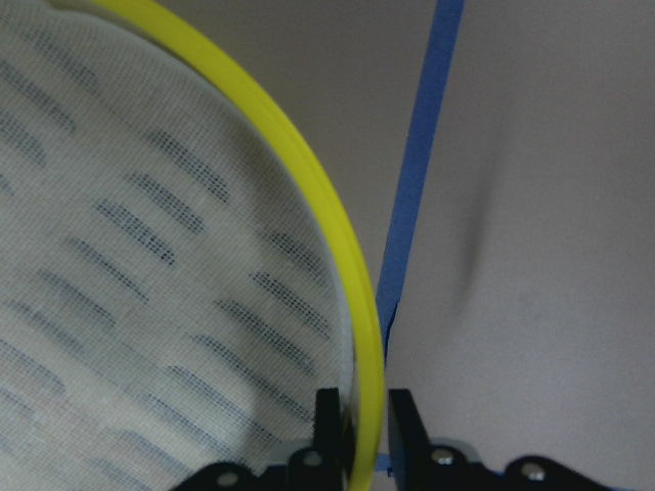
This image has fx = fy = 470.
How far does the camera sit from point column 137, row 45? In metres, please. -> Point column 137, row 45 sits about 0.137 metres away.
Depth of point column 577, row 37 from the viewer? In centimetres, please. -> About 17.3 centimetres.
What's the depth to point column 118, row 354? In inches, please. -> Roughly 6.1 inches.
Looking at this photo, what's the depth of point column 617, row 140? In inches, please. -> 7.1 inches or so.
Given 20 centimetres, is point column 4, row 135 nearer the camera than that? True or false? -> true
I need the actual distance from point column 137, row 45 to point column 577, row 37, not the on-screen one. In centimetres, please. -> That's roughly 15.2 centimetres.
